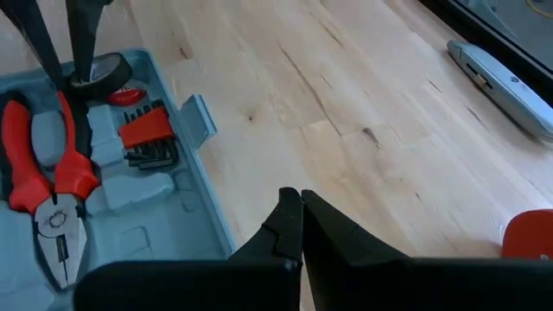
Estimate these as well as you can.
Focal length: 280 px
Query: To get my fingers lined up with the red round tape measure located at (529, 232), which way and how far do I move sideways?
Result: In the left-right direction, the red round tape measure located at (529, 232) is displaced from the claw by 0.146m right.
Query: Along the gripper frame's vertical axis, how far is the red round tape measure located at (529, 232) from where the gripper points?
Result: In the wrist camera image, the vertical offset of the red round tape measure located at (529, 232) from the gripper's pointing line is 0.050m down.
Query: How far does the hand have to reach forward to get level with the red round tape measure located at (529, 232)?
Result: Looking down the gripper's axis, the fingertips are behind the red round tape measure located at (529, 232) by 0.050m.
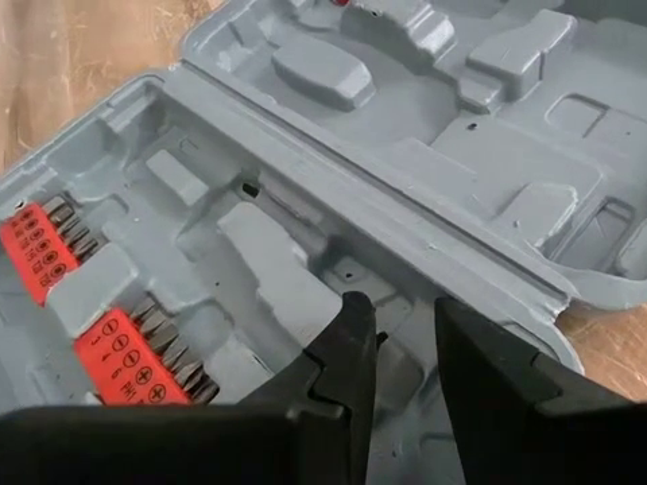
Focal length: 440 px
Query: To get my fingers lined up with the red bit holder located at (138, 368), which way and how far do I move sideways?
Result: In the left-right direction, the red bit holder located at (138, 368) is displaced from the claw by 0.079m left.
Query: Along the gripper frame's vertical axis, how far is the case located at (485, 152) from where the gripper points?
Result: In the wrist camera image, the vertical offset of the case located at (485, 152) from the gripper's pointing line is 0.033m up.
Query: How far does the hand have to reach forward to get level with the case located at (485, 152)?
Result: Looking down the gripper's axis, the fingertips are behind the case located at (485, 152) by 0.049m.
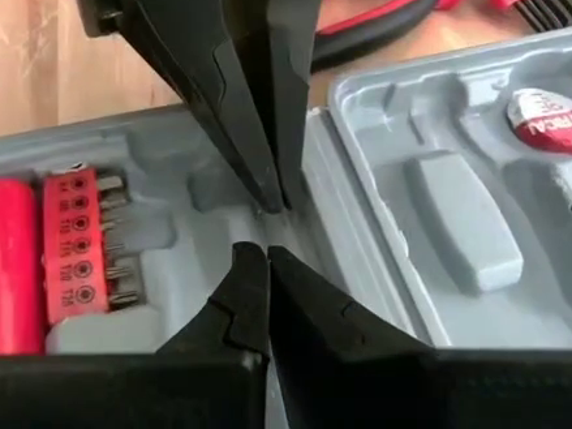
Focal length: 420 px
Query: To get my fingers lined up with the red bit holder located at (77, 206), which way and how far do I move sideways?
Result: In the left-right direction, the red bit holder located at (77, 206) is displaced from the claw by 0.058m left.
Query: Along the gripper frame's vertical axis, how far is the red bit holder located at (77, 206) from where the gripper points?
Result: In the wrist camera image, the vertical offset of the red bit holder located at (77, 206) from the gripper's pointing line is 0.005m up.
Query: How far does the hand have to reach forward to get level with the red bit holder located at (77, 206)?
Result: Looking down the gripper's axis, the fingertips are behind the red bit holder located at (77, 206) by 0.027m.
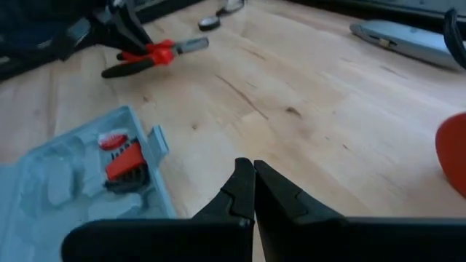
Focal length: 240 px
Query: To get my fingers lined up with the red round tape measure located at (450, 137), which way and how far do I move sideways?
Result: In the left-right direction, the red round tape measure located at (450, 137) is displaced from the claw by 0.124m right.
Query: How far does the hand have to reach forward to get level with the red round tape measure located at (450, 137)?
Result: Looking down the gripper's axis, the fingertips are behind the red round tape measure located at (450, 137) by 0.039m.
